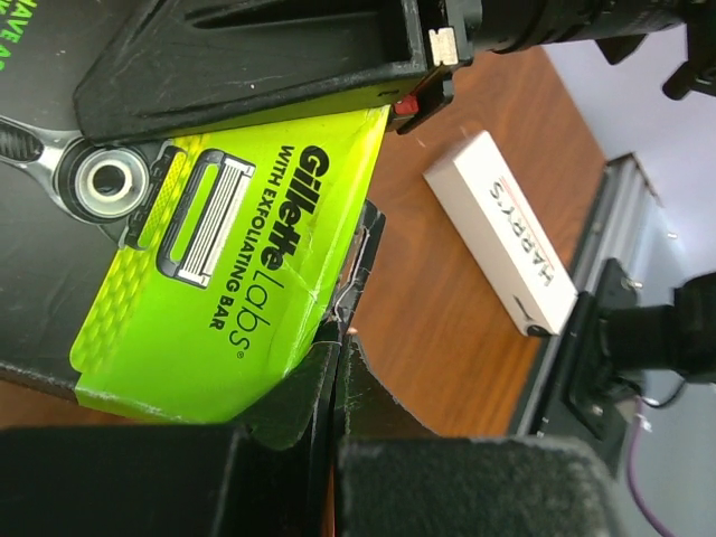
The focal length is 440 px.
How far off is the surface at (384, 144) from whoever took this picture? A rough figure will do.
13 in from the camera.
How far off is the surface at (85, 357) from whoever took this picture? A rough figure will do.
4 in from the camera.
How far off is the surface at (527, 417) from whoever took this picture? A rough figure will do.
15 in from the camera.
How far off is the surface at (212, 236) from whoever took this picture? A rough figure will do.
4 in from the camera.
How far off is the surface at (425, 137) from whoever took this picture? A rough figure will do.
14 in from the camera.
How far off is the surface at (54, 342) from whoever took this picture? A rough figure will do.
4 in from the camera.
